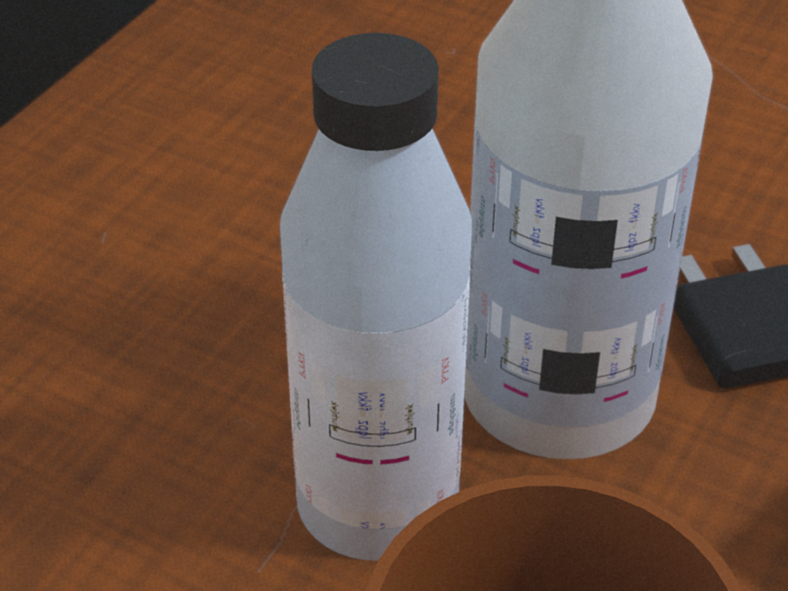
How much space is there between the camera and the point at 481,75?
0.420 meters

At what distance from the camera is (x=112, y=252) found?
1.831 ft

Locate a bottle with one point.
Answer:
[375,298]

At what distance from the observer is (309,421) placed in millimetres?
429

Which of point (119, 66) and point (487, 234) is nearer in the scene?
point (487, 234)

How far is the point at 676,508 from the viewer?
1.554 feet

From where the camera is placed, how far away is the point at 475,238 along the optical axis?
1.495 ft

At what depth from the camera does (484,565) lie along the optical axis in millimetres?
362

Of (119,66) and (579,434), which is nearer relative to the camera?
(579,434)

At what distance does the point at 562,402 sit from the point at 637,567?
0.119 m

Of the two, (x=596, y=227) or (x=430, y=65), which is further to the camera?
(x=596, y=227)

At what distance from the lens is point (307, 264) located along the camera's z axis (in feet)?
1.276

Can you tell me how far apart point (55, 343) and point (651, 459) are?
200mm

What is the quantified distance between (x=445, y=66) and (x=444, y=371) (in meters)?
0.254

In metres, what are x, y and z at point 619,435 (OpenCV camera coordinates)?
(0.070, 0.044, 0.487)

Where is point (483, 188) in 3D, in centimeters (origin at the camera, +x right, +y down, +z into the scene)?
(2.5, -3.0, 43.8)

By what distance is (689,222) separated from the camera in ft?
1.873

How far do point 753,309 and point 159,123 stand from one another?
0.242m
